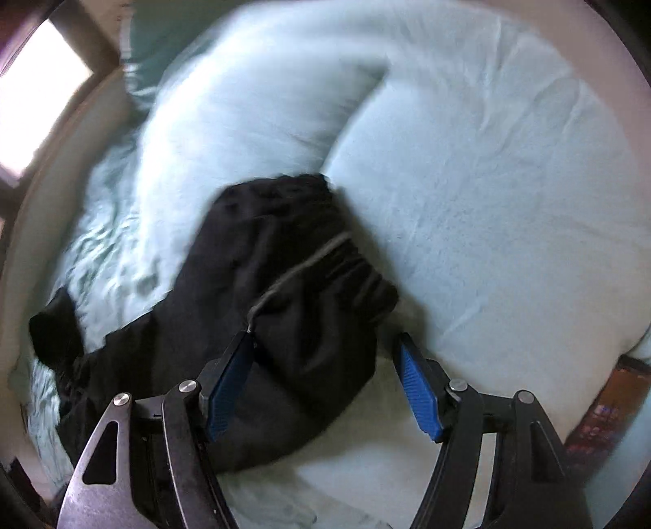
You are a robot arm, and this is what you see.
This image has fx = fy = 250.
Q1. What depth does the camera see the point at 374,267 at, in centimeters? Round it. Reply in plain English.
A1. The z-distance from the camera to the point at 374,267 is 12 cm.

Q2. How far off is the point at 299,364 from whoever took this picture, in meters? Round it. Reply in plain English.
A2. Measured from the camera, the point at 299,364 is 0.10 m away.

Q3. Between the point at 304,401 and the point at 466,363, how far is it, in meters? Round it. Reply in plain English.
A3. The estimated distance from the point at 304,401 to the point at 466,363 is 0.08 m.

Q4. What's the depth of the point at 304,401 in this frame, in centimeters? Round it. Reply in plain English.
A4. The distance from the camera to the point at 304,401 is 10 cm.

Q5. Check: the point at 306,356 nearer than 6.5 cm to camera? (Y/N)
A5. N

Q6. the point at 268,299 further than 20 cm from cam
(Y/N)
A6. N

